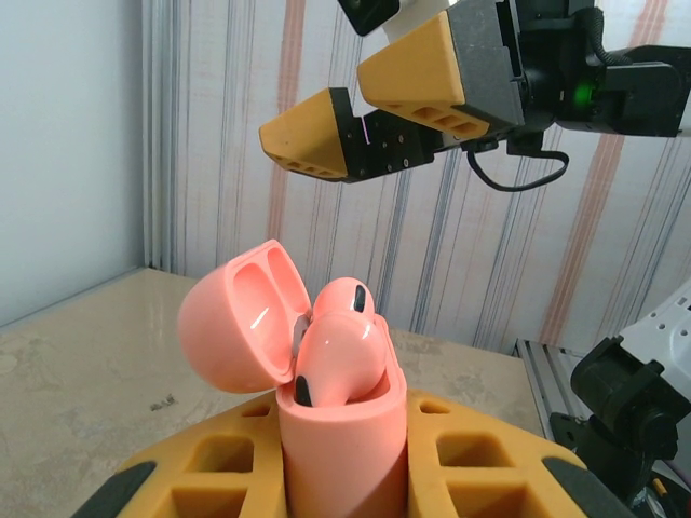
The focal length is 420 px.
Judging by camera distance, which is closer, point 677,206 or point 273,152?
point 273,152

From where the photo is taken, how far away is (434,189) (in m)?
0.71

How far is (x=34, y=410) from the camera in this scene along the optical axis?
436mm

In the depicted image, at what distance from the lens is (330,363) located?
6.6 cm

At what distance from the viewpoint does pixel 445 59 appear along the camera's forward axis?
0.16 metres

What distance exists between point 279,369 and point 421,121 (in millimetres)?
141

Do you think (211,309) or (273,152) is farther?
(273,152)

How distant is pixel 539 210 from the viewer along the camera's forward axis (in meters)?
0.68

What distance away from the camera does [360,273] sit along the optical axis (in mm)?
787

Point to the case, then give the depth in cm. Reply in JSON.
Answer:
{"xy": [343, 453], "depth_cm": 6.0}

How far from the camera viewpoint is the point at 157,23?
73.5cm

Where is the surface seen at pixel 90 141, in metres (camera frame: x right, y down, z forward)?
(-0.446, -0.203, 0.741)

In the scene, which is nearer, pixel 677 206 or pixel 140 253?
pixel 677 206

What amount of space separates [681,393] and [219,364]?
1.458 ft

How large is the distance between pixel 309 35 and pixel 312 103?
1.686ft

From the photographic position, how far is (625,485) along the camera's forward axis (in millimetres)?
406

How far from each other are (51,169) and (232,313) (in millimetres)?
779

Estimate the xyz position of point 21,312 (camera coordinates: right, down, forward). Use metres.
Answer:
(-0.528, 0.093, 0.686)
